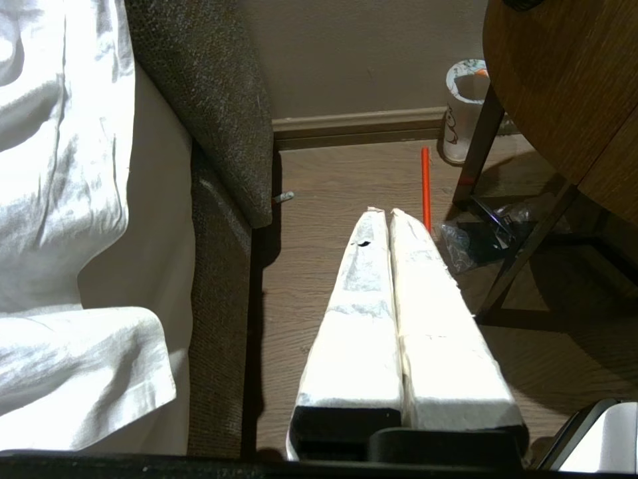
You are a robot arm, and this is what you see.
Q: Give me the range from the camera to pixel (422, 189).
A: 834 mm
Q: Pixel (288, 74) or pixel (240, 183), which one's closer?
A: pixel (240, 183)
Q: How far is pixel (482, 280) from where the picture was taken?
A: 740 mm
Q: Based on this photo, what's the distance between pixel (240, 183) and pixel (288, 74)?
A: 277 mm
Q: Let me know the depth of pixel (331, 42).
A: 684 mm
Q: Using depth, how far is pixel (482, 280) from pixel (265, 198)?
A: 397 mm
Q: What is the distance between the camera and pixel (265, 198)?
A: 679 mm
